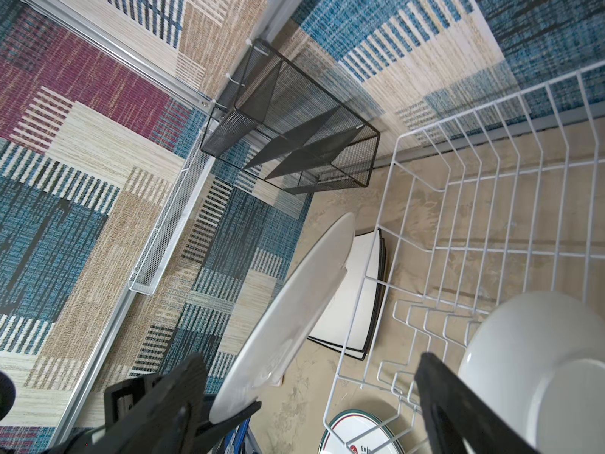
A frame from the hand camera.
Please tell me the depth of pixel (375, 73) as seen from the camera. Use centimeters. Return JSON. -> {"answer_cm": 45.5}
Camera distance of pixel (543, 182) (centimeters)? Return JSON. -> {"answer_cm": 34.1}
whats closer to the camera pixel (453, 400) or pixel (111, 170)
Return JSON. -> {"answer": "pixel (453, 400)"}
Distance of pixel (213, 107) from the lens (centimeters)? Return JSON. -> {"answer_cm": 68.2}
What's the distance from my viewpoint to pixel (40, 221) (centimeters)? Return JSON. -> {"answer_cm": 60.1}
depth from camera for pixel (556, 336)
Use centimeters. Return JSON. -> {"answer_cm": 18.9}
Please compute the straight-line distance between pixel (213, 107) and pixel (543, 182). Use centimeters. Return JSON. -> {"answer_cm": 70.5}
